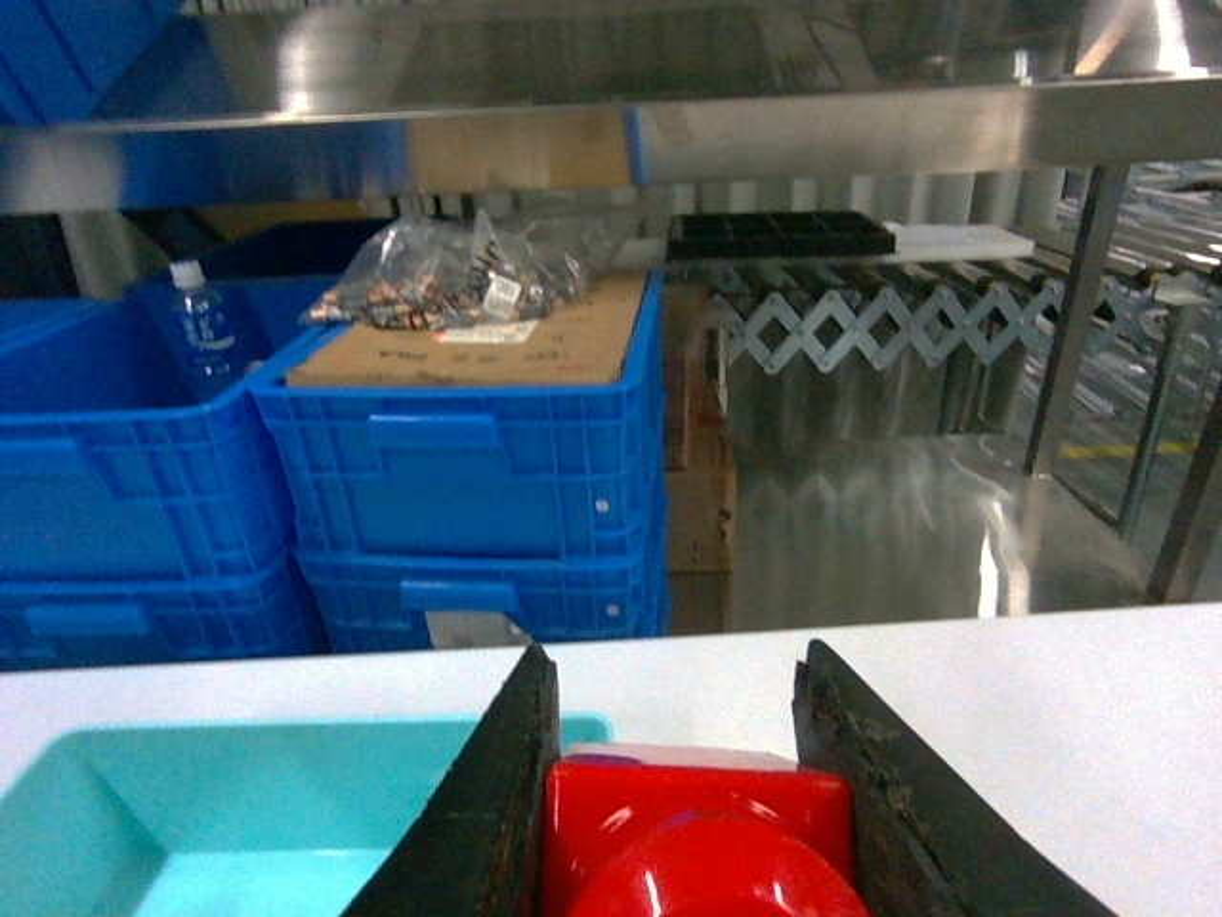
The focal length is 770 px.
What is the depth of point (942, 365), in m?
2.119
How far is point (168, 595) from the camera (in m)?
0.652
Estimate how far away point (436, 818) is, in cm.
7.0
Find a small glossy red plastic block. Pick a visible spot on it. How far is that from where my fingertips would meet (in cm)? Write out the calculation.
Where the fingertips would meet: pixel (686, 650), depth ≈ 10.1 cm
Small glossy red plastic block: pixel (655, 831), depth ≈ 7.0 cm
Ahead = object depth − fingertip depth = 7.0 − 10.1 = -3.1 cm
Right of the fingertips ≈ -0.6 cm
Down from the fingertips ≈ 1.0 cm
Straight-line distance = √(ahead² + right² + down²) = √((-3.1)² + (-0.6)² + 1.0²) = 3.3 cm
